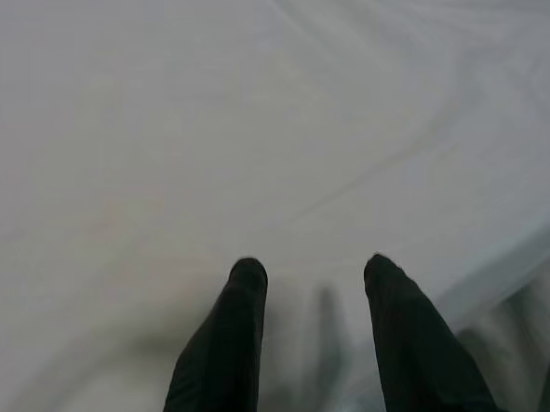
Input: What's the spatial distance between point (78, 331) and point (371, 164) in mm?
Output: 163
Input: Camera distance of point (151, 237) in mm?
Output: 183
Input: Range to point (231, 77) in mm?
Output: 224
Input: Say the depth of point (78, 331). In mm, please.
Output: 165
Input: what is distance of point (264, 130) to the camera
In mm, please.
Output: 210
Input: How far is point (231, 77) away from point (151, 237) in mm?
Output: 106
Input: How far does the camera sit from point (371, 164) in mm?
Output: 204
